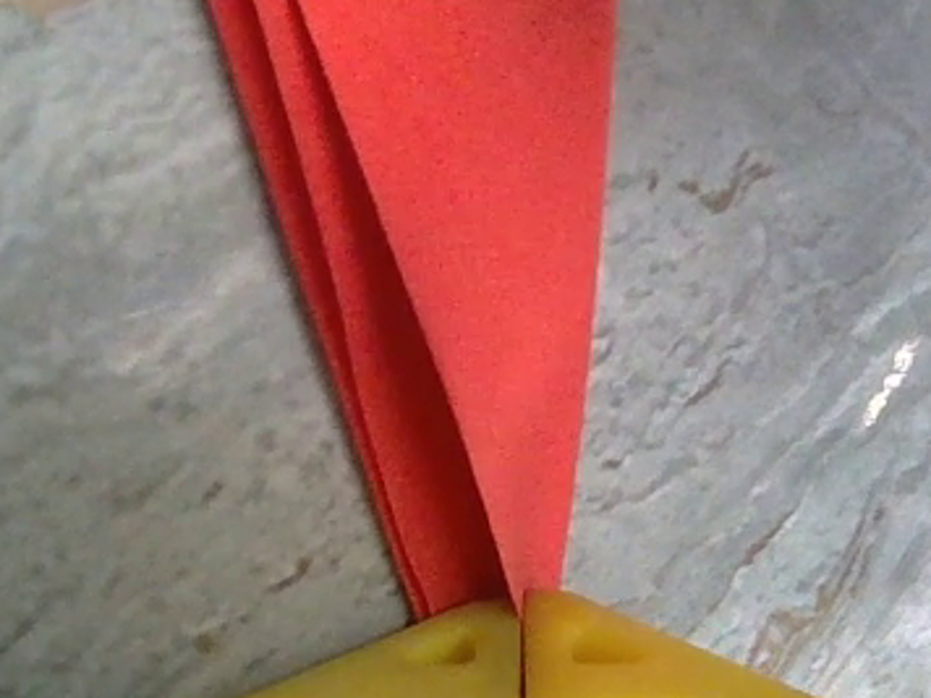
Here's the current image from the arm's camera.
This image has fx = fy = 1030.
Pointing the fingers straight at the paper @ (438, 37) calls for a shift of 6 mm to the left and 55 mm up.
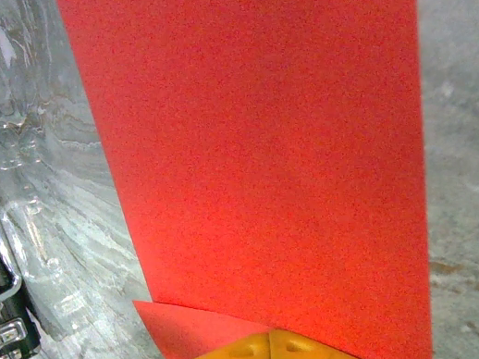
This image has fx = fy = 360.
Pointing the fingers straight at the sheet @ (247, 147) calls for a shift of 5 mm to the left and 52 mm up.
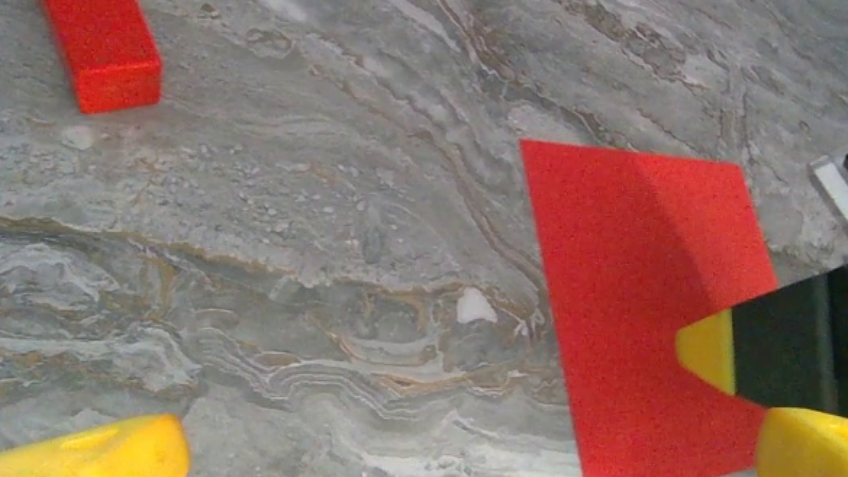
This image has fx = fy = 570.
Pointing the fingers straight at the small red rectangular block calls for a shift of 138 mm to the left and 51 mm up.
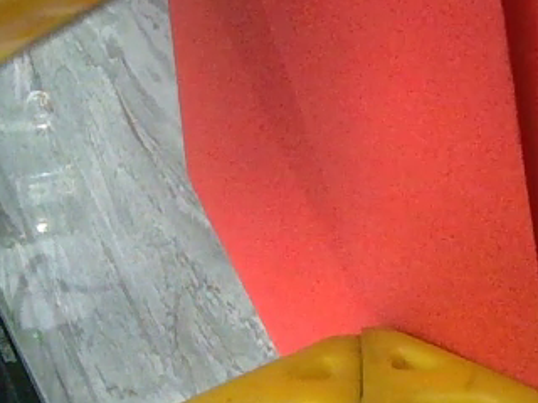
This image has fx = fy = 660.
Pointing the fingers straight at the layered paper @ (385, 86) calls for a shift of 3 mm to the right and 39 mm up.
